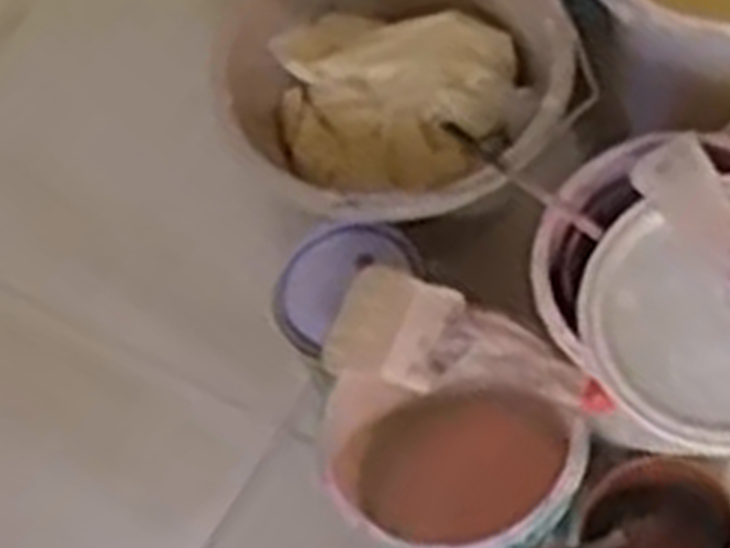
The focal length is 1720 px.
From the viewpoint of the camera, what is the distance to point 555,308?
3.416ft

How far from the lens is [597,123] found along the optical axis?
4.034 ft

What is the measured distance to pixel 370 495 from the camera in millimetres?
1151

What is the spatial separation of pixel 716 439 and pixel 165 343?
0.447 m

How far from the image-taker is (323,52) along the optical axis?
1122 millimetres

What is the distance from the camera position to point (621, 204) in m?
1.042

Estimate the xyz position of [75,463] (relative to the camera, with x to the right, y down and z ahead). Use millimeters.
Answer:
(-193, 128, 1197)

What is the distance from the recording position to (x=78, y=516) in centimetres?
118.0

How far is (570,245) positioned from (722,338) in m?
0.117

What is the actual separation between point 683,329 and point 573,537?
0.168 m

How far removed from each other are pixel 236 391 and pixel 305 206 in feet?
0.538

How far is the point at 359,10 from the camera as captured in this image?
1276 millimetres

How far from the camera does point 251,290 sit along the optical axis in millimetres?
1298

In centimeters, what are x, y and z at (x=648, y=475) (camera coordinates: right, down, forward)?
(18.4, 13.1, 110.6)

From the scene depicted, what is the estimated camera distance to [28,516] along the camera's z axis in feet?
3.874

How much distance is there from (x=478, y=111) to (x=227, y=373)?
0.262 meters

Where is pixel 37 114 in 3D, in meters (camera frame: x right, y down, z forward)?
(-0.258, -0.127, 1.413)

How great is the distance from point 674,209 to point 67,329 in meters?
0.465
